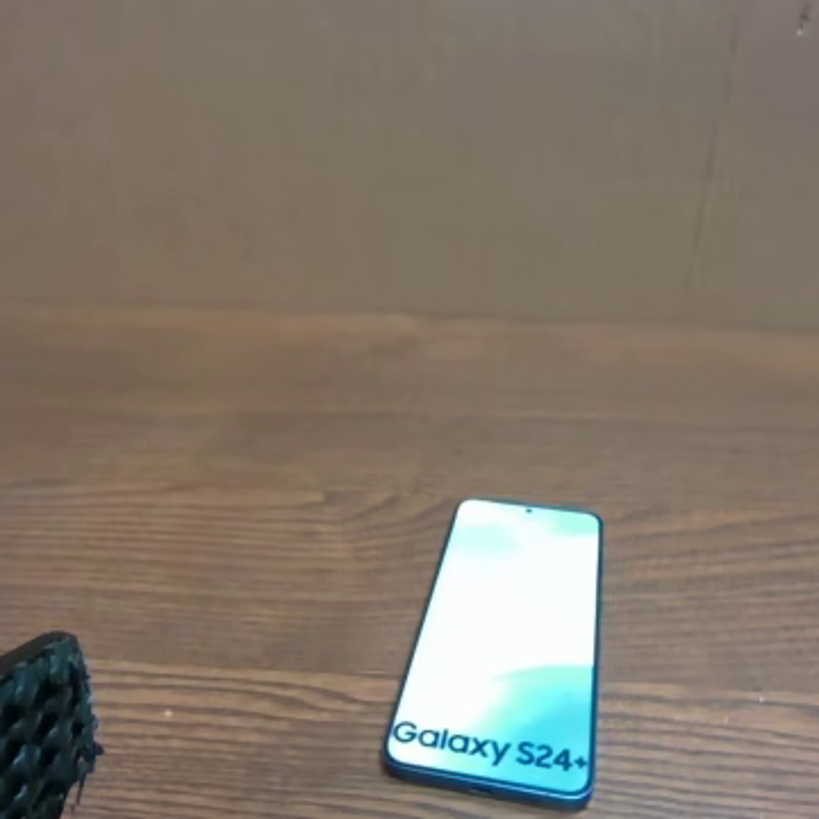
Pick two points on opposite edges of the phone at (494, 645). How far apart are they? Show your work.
Physical size ≈ 7.5 cm
Edges: (416, 630), (597, 665)
Apparent size = sqrt((597 - 416)^2 + (665 - 630)^2) = 184 px
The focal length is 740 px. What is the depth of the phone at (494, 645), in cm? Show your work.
Depth = focal length * physical size / apparent size = 740 * 7.5 / 184 = 30.2 cm
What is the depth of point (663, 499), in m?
0.41
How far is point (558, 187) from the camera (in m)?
0.56
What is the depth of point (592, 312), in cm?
61.1
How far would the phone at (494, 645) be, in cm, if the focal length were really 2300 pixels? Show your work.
Depth = focal length * physical size / apparent size = 2300 * 7.5 / 184 = 93.8 cm
